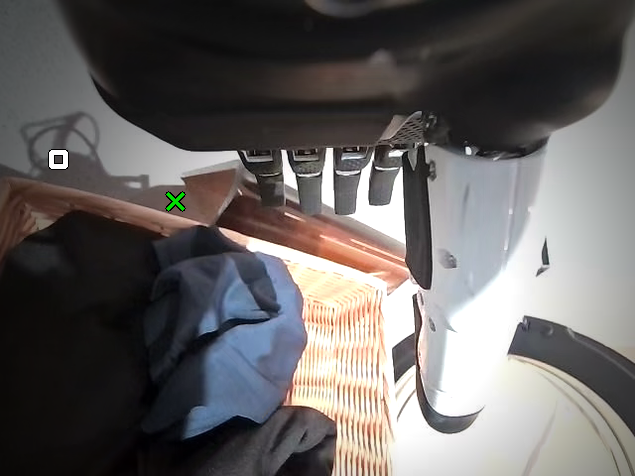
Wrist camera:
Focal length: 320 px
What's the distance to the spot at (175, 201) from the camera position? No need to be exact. 0.57 m
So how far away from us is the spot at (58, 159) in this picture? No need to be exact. 0.49 m
